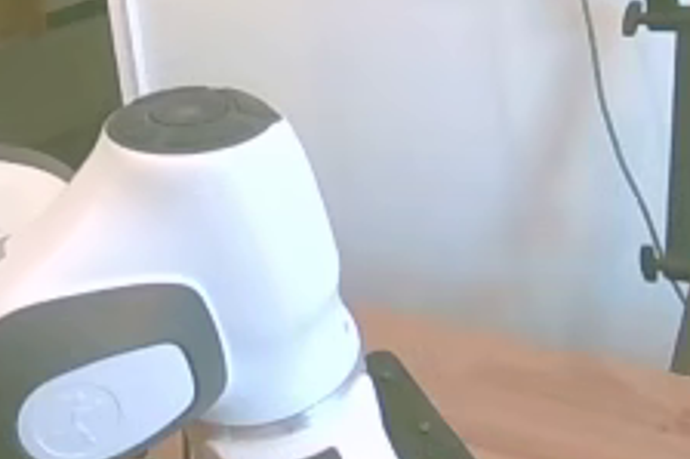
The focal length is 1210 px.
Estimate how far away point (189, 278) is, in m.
0.471
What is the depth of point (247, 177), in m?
0.468
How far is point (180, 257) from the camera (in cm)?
46.9
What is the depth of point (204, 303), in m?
0.472
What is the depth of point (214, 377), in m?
0.476
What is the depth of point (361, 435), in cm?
50.4
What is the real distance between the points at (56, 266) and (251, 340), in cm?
8.6
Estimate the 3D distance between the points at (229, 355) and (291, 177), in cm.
7.7
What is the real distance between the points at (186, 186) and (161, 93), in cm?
5.9
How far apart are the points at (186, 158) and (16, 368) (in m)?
0.100
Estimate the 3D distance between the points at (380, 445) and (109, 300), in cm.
13.5
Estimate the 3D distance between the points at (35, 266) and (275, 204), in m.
0.097
